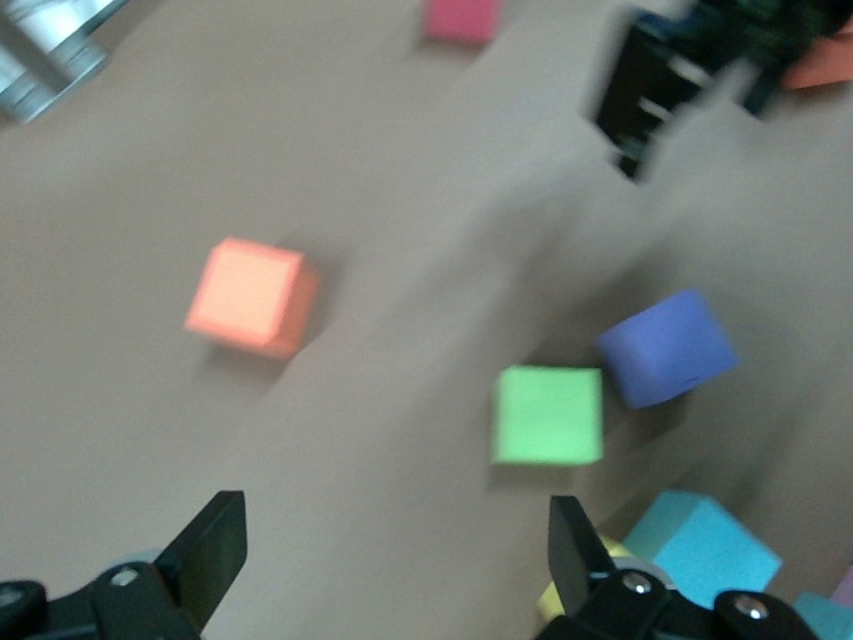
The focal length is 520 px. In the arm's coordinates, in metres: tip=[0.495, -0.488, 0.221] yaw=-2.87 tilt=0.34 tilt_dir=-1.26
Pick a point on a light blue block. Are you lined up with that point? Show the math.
Light blue block: at (831, 620)
Spot straight below the gripper: (423, 485)
Offset right in the image ~ 0.260 m
Offset up in the image ~ -0.086 m
Image right, in the arm's axes = (cos(yaw), sin(yaw)) = (cos(-2.87), sin(-2.87)) = (-0.963, -0.268)
Image up, in the arm's axes = (-sin(yaw), cos(yaw)) = (0.268, -0.963)
Move = offset right * image right + offset up * image up = 0.260 * (-0.963, -0.268) + (-0.086) * (0.268, -0.963) = (-0.273, 0.013) m
New position = tip + move = (0.495, -0.488) + (-0.273, 0.013) = (0.222, -0.475) m
Length of the move = sqrt((-0.273)**2 + 0.013**2) = 0.273 m
Lined up (within 0.02 m)? 0.273 >= 0.02, so no
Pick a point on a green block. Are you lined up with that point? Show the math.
Green block: at (549, 406)
Spot straight below the gripper: (423, 485)
Offset right in the image ~ 0.086 m
Offset up in the image ~ 0.051 m
Image right, in the arm's axes = (cos(yaw), sin(yaw)) = (cos(-2.87), sin(-2.87)) = (-0.963, -0.268)
Image up, in the arm's axes = (-sin(yaw), cos(yaw)) = (0.268, -0.963)
Move = offset right * image right + offset up * image up = 0.086 * (-0.963, -0.268) + 0.051 * (0.268, -0.963) = (-0.069, -0.072) m
New position = tip + move = (0.495, -0.488) + (-0.069, -0.072) = (0.426, -0.560) m
Length of the move = sqrt((-0.069)**2 + (-0.072)**2) = 0.100 m
Lined up (within 0.02 m)? 0.100 >= 0.02, so no
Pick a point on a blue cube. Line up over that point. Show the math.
Blue cube: at (668, 350)
Spot straight below the gripper: (423, 485)
Offset right in the image ~ 0.169 m
Offset up in the image ~ 0.087 m
Image right, in the arm's axes = (cos(yaw), sin(yaw)) = (cos(-2.87), sin(-2.87)) = (-0.963, -0.268)
Image up, in the arm's axes = (-sin(yaw), cos(yaw)) = (0.268, -0.963)
Move = offset right * image right + offset up * image up = 0.169 * (-0.963, -0.268) + 0.087 * (0.268, -0.963) = (-0.139, -0.129) m
New position = tip + move = (0.495, -0.488) + (-0.139, -0.129) = (0.356, -0.617) m
Length of the move = sqrt((-0.139)**2 + (-0.129)**2) = 0.190 m
Lined up before the move (within 0.02 m)? 0.190 >= 0.02, so no
